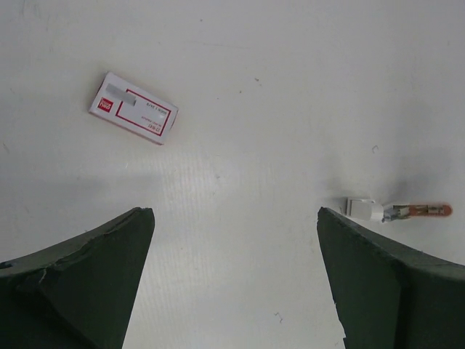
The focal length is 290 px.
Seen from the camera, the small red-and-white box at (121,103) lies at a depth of 24.6 centimetres.
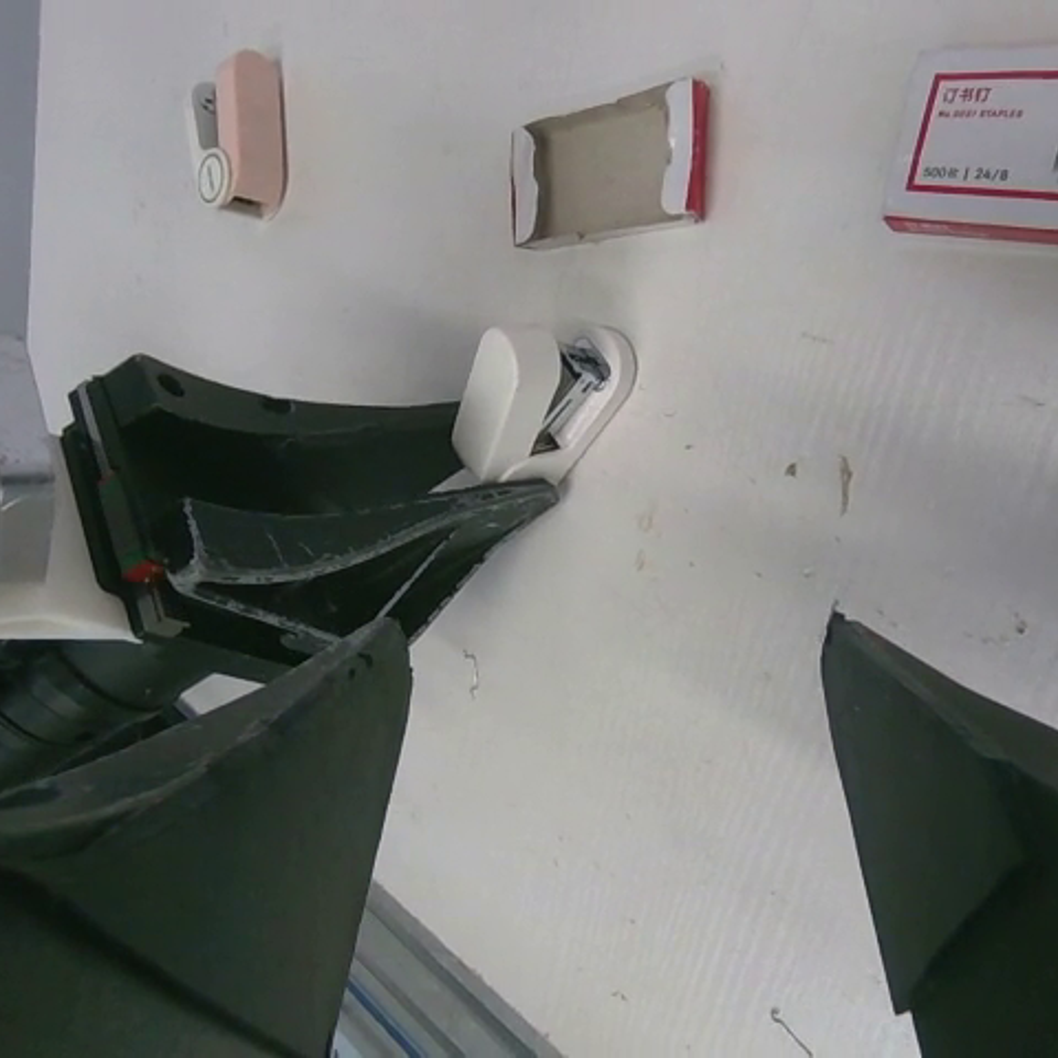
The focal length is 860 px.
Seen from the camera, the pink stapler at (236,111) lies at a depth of 36.6 centimetres.
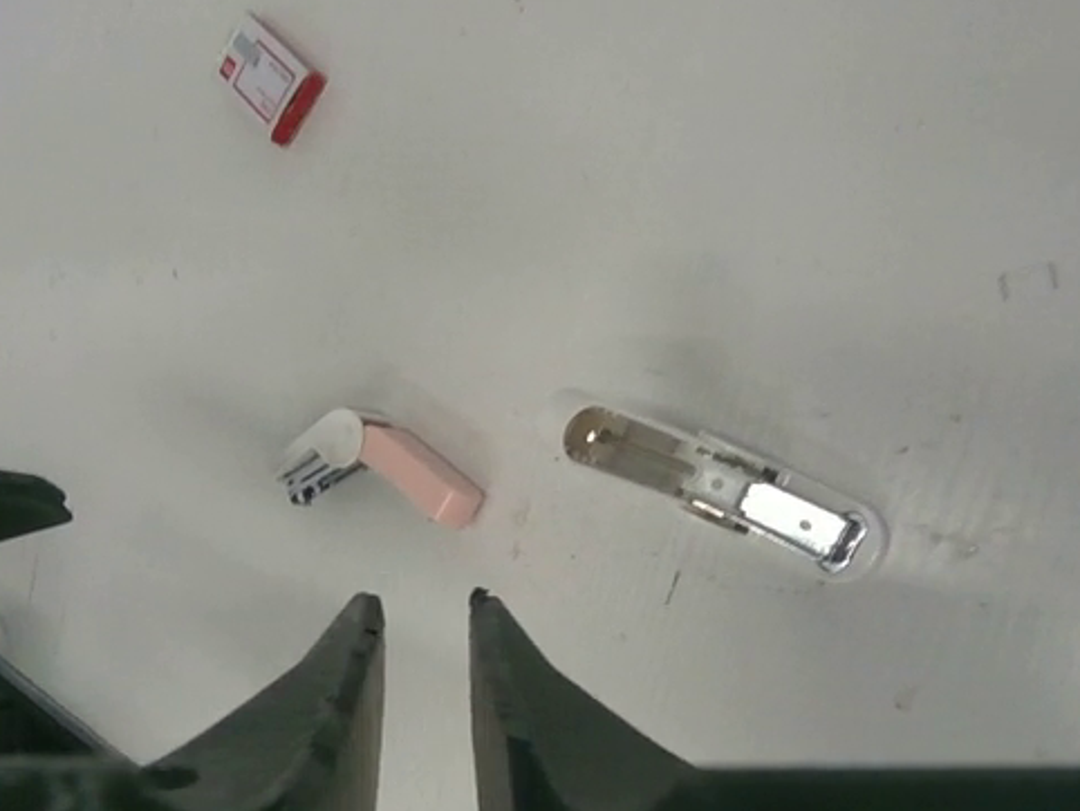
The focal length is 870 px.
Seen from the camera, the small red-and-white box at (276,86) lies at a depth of 42.6 centimetres.
